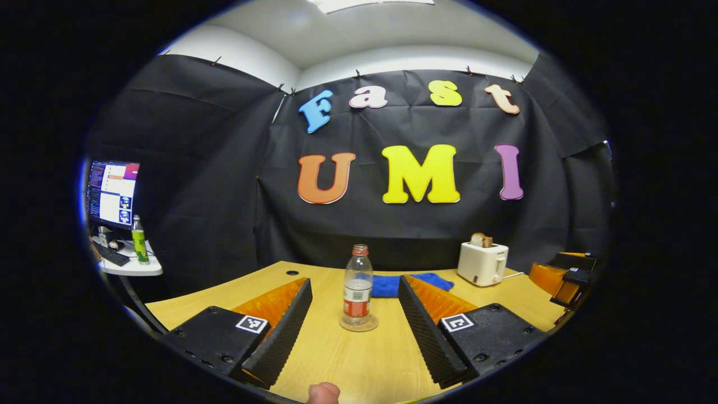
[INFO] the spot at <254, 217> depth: 34.7 in
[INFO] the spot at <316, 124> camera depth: 35.6 in
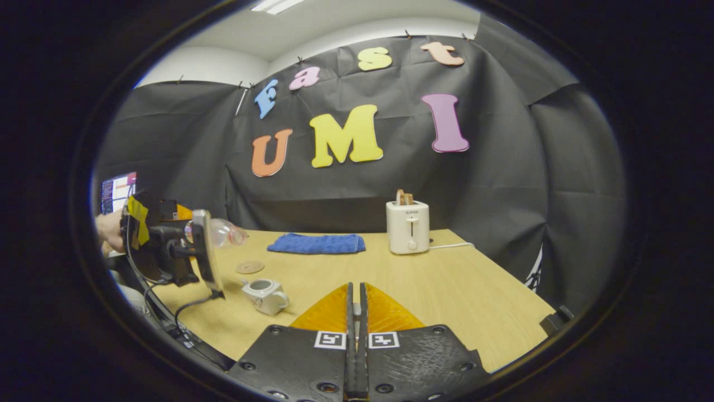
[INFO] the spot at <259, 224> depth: 38.5 in
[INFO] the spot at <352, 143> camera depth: 30.7 in
